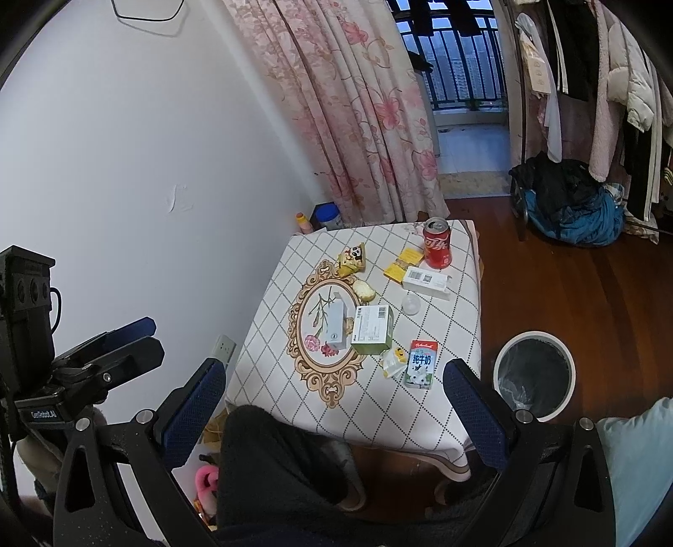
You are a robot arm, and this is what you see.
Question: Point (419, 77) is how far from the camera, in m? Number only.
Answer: 1.225

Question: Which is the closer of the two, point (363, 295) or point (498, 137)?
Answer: point (363, 295)

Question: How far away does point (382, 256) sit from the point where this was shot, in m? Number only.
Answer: 0.664

